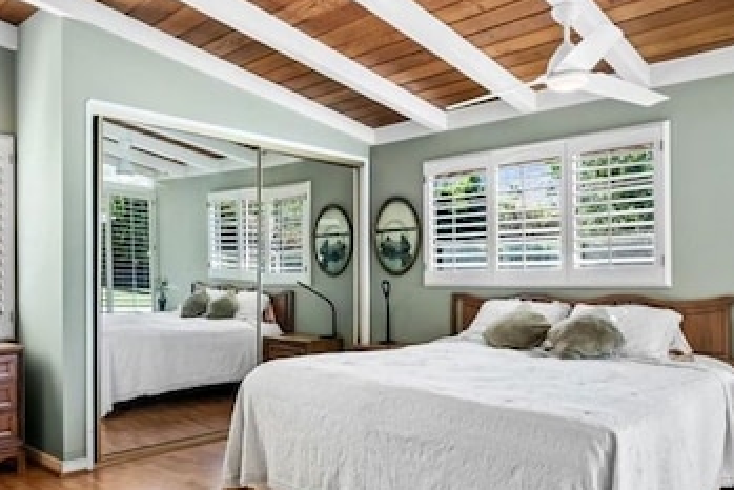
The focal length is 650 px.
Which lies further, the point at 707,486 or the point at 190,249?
the point at 190,249

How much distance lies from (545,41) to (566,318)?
1.80m

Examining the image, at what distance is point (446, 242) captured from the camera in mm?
5697

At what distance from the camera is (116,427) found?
4.45 metres

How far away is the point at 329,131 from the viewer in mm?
5950

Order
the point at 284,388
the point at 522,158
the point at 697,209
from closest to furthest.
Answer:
the point at 284,388 < the point at 697,209 < the point at 522,158

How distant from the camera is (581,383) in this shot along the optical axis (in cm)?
316

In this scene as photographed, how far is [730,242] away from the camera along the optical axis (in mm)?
4145

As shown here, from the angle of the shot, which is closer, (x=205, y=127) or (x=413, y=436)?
(x=413, y=436)

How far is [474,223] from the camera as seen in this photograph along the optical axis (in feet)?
18.1

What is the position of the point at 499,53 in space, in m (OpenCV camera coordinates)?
(0.90, -1.29, 4.50)

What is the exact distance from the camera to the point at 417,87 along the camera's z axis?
527cm

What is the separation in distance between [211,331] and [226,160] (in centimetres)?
135

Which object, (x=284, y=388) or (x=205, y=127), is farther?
(x=205, y=127)

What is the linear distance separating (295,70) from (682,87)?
2.76m

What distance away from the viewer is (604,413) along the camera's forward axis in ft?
8.42

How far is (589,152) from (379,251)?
2214mm

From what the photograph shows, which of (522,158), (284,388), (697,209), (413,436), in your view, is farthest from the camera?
(522,158)

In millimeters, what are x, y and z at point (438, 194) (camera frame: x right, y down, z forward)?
(631, -437, 5796)

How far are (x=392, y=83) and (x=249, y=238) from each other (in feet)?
5.49

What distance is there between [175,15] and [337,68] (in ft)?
3.75

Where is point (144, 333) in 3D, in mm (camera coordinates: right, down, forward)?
(-1589, 635, 4610)

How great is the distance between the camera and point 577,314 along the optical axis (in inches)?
166
